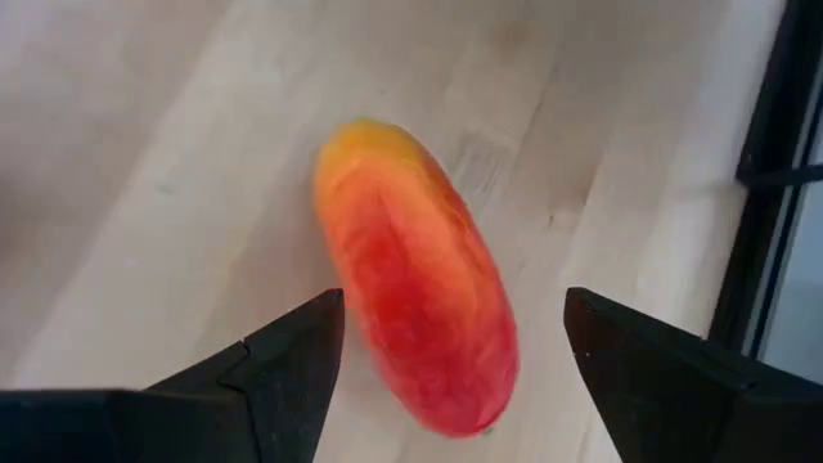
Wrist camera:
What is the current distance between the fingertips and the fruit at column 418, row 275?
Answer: 0.020 m
